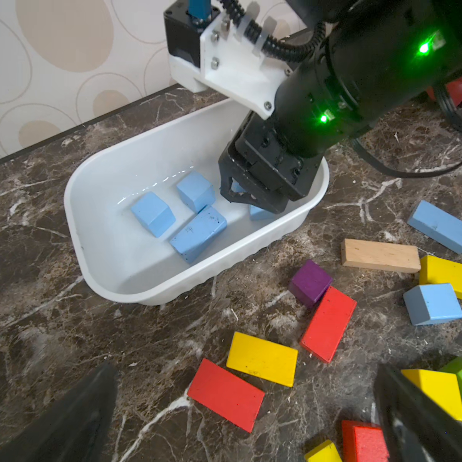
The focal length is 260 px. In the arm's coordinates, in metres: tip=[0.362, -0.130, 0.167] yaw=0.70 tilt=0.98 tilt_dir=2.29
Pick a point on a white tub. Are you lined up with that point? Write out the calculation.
White tub: pixel (103, 171)
Spot straight below the gripper: (252, 381)
Error right in the image: about -0.158 m
Error up in the image: about 0.187 m
Image right, in the arm's axes = (cos(yaw), sin(yaw)) = (cos(0.70), sin(0.70)) = (0.765, 0.644)
Image up, in the arm's axes = (-sin(yaw), cos(yaw)) = (-0.644, 0.765)
Move = error right * image right + error up * image up = -0.158 * (0.765, 0.644) + 0.187 * (-0.644, 0.765) = (-0.241, 0.041) m
Target = tip + move = (0.362, -0.130) + (-0.241, 0.041) = (0.121, -0.089) m
Distance to move = sqrt((-0.241)^2 + 0.041^2) = 0.244 m
Lined up (within 0.02 m)? 0.244 >= 0.02, so no
